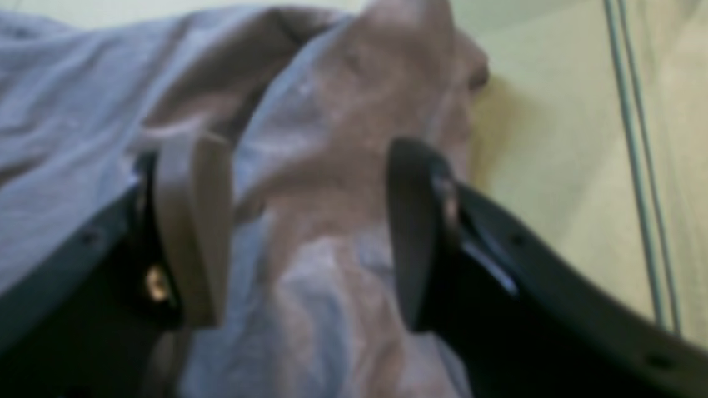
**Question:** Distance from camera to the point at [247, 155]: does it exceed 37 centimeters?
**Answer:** no

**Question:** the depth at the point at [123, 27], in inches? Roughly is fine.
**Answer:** Depth: 11 inches.

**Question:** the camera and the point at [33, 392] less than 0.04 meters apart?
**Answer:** no

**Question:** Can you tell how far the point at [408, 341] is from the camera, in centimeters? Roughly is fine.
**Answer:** The point at [408, 341] sits about 19 centimeters away.

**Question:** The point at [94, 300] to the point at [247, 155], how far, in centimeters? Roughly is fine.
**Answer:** Around 13 centimeters, point to point.

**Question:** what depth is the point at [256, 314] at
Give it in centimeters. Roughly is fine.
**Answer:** 19 centimeters from the camera.

